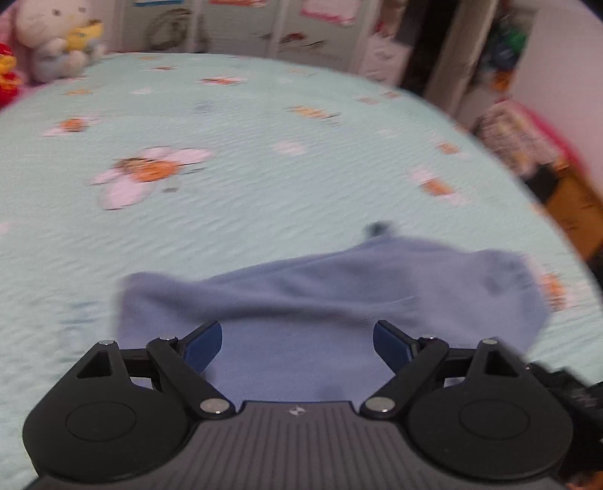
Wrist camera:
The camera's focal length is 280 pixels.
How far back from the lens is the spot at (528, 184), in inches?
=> about 43.8 inches
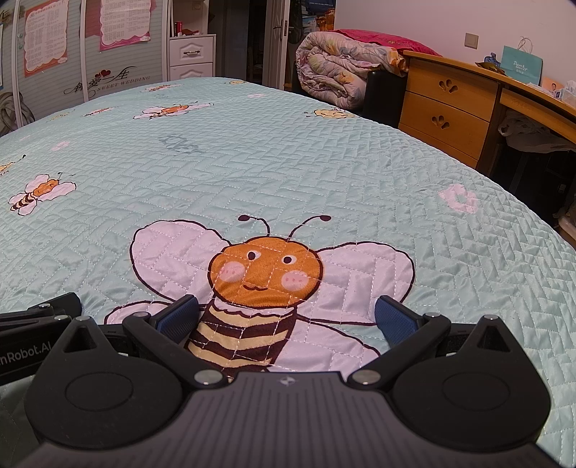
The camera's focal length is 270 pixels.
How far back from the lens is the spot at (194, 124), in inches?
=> about 17.0 inches
